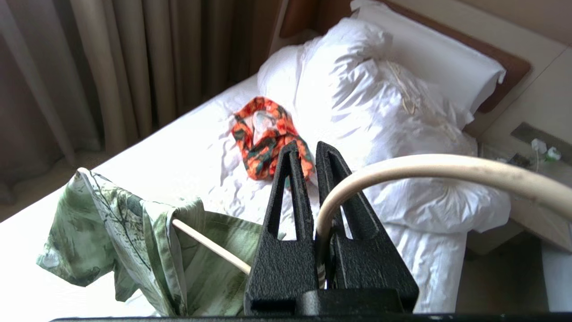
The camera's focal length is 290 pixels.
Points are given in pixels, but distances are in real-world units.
From pixel (63, 153), how far is pixel (129, 60)? Roughly is fine.
Around 0.7 m

From pixel (431, 302), how far is pixel (114, 80)? Roughly is fine.
Around 1.7 m

From pixel (97, 121), how far is pixel (392, 129)? Roughly is fine.
Around 1.7 m

Is pixel (431, 302) or pixel (129, 60) the nearer one?
Pixel (431, 302)

What's the depth of pixel (22, 297) in this frame? Roughly is fine.
Around 0.6 m

